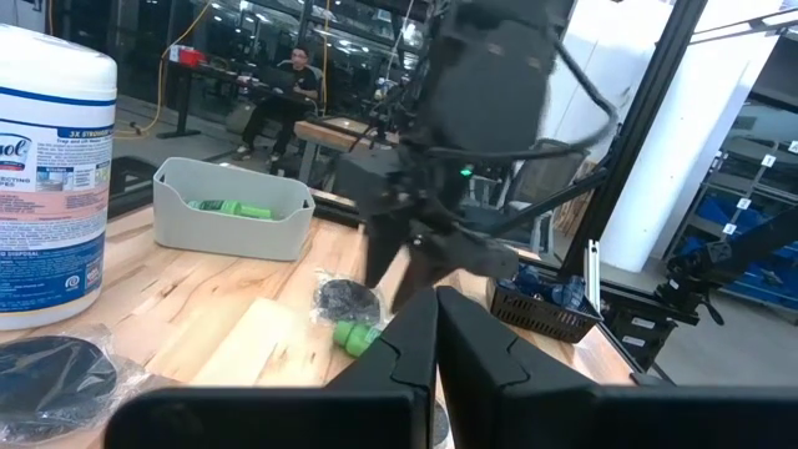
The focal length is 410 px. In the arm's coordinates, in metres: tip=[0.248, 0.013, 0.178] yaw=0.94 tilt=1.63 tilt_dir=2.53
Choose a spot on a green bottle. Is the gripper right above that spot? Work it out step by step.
Green bottle: at (353, 336)
Where the gripper would land: below the image
Error right in the image ≈ -0.010 m
Error up in the image ≈ 0.254 m
Image right, in the arm's axes = (cos(yaw), sin(yaw)) = (cos(0.94), sin(0.94)) = (0.590, 0.808)
Image up, in the arm's axes = (-sin(yaw), cos(yaw)) = (-0.808, 0.590)
Move = error right × image right + error up × image up = -0.010 × (0.590, 0.808) + 0.254 × (-0.808, 0.590) = (-0.211, 0.142) m
New position = tip + move = (0.248, 0.013) + (-0.211, 0.142) = (0.037, 0.155) m
Distance to move = √((-0.211)² + 0.142²) = 0.254 m
Lined up (within 0.02 m)? 0.254 ≥ 0.02, so no
